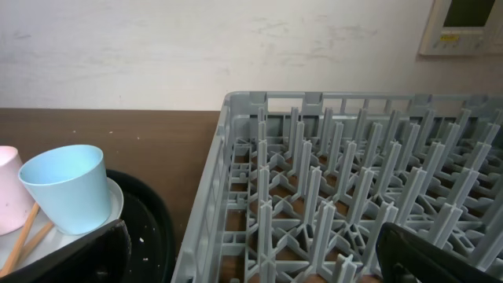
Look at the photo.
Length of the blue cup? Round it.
10 centimeters.
